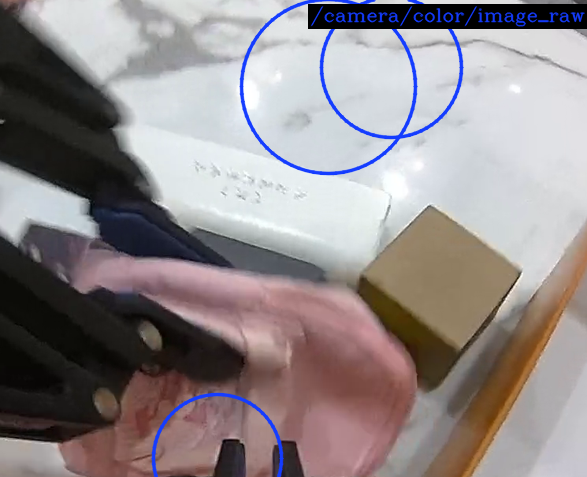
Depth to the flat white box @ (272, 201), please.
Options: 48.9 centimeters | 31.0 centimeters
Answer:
31.0 centimeters
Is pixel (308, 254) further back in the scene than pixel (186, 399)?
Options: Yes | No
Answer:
Yes
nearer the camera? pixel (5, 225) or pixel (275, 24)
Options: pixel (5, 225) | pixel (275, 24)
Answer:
pixel (5, 225)
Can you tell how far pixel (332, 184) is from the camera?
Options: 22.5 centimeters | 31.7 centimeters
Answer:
31.7 centimeters
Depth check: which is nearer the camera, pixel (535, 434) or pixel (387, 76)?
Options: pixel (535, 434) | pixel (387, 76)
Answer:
pixel (535, 434)
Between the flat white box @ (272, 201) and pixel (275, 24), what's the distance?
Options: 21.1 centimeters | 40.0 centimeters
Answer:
21.1 centimeters
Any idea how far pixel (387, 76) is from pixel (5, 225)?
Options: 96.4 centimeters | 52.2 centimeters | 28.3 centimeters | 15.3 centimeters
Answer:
28.3 centimeters
